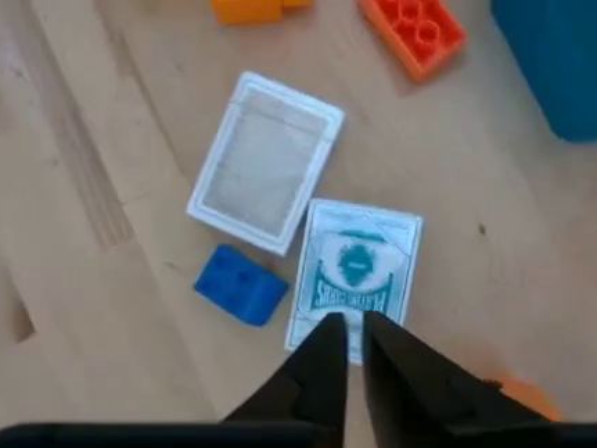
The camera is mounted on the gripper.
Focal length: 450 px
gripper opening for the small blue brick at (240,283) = 3.5 cm.
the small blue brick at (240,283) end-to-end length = 4.9 cm.
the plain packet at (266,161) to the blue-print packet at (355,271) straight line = 8.1 cm.
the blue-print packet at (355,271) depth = 25.6 cm.
